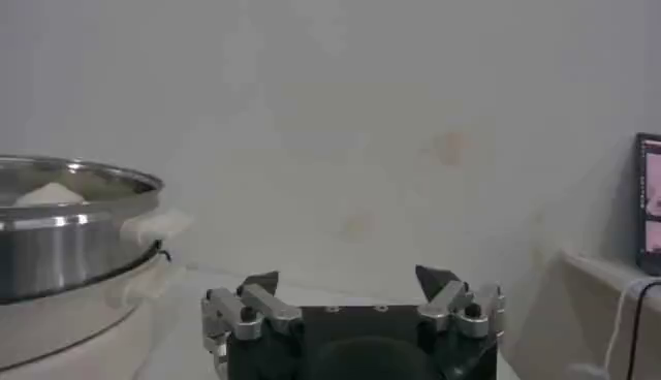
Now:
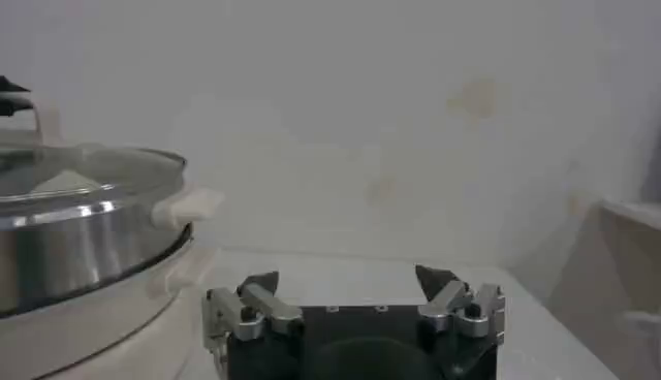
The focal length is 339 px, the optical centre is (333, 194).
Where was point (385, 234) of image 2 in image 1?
[355, 270]
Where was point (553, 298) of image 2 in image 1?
[515, 347]
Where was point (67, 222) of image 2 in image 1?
[42, 230]
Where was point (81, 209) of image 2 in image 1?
[56, 219]
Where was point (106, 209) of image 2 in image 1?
[81, 221]
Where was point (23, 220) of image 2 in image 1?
[2, 225]
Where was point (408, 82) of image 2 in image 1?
[385, 129]
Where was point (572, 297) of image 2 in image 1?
[534, 348]
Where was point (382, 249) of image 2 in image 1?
[351, 283]
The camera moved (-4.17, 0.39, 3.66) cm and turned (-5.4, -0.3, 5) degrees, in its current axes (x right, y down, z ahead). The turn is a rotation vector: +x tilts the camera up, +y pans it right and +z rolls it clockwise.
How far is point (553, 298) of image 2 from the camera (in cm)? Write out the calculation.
Same point in image 1: (515, 347)
Lens distortion: small
Without the rotation = (515, 347) rotated by (5.4, 0.3, -5) degrees = (522, 295)
Parallax in x = 522 − 553 = -31 px
Pixels from centre = 522 − 333 = 189 px
Depth = (focal length × move right − pixels from centre × move ahead) / parallax = (339 × (-4.17) − 189 × 3.66) / (-31) = (-1413.63 − 691.74) / (-31) = -2105.37 / (-31) = 67.9 cm
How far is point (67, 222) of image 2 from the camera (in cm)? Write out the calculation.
Same point in image 1: (42, 230)
Lens distortion: small
Without the rotation = (42, 230) rotated by (5.4, 0.3, -5) degrees = (50, 223)
Parallax in x = 50 − 67 = -17 px
Pixels from centre = 50 − 333 = -283 px
Depth = (focal length × move right − pixels from centre × move ahead) / parallax = (339 × (-4.17) − (-283) × 3.66) / (-17) = (-1413.63 − (-1035.78)) / (-17) = -377.85 / (-17) = 22.2 cm
